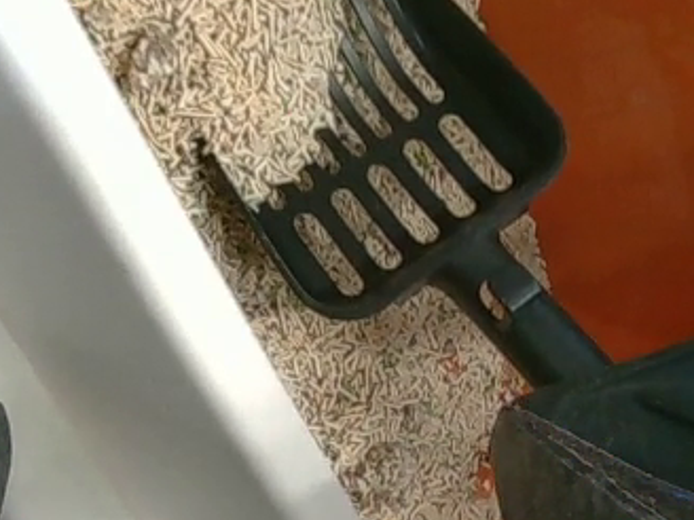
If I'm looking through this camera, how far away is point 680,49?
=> It's about 30.5cm away.
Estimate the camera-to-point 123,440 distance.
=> Point 123,440 sits about 12.8cm away.
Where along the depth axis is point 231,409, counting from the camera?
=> It's 11.3cm away.
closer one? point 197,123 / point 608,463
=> Going with point 608,463.
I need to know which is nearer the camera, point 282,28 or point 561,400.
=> Point 561,400 is closest.
